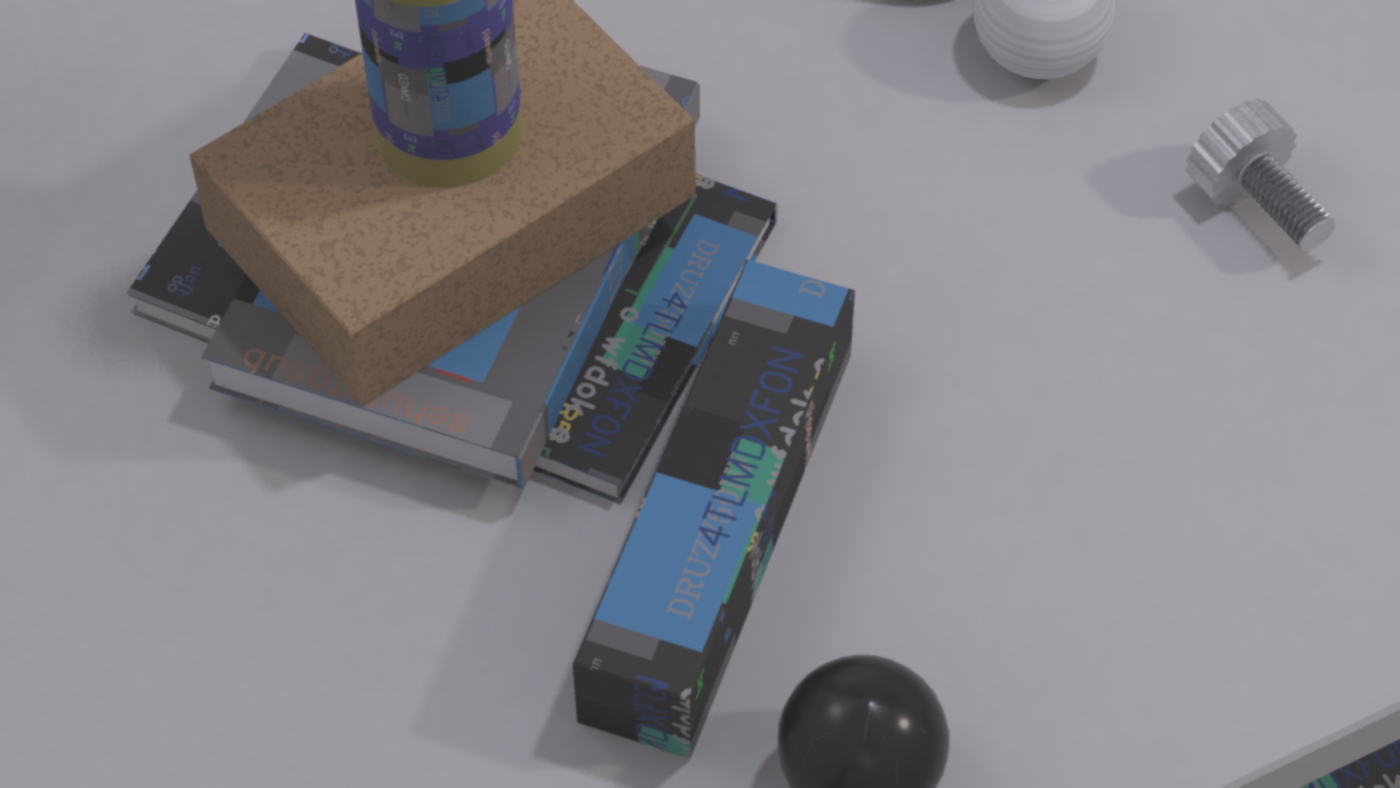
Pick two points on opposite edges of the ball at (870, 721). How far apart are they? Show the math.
Real size ≈ 5.2 cm
Edge pixels: (779, 721), (946, 721)
Apparent size = 946 - 779 = 167 px
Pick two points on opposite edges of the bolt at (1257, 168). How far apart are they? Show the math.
Real size ≈ 5.7 cm
Edge pixels: (1212, 123), (1327, 238)
Apparent size = sqrt((1327 - 1212)^2 + (238 - 123)^2) = 163 px
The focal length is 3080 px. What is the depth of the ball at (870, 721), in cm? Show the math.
Distance from the camera = focal length * real size / apparent size = 3080 * 5.2 / 167 = 95.9 cm
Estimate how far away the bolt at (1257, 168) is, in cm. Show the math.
Distance from the camera = focal length * real size / apparent size = 3080 * 5.7 / 163 = 107.7 cm
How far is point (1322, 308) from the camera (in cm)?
109.2
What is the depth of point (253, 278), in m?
1.057
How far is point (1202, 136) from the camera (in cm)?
109.5
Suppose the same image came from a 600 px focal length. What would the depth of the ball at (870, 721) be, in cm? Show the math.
Distance from the camera = focal length * real size / apparent size = 600 * 5.2 / 167 = 18.7 cm
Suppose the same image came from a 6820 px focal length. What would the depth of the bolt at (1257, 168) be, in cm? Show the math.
Distance from the camera = focal length * real size / apparent size = 6820 * 5.7 / 163 = 238.5 cm
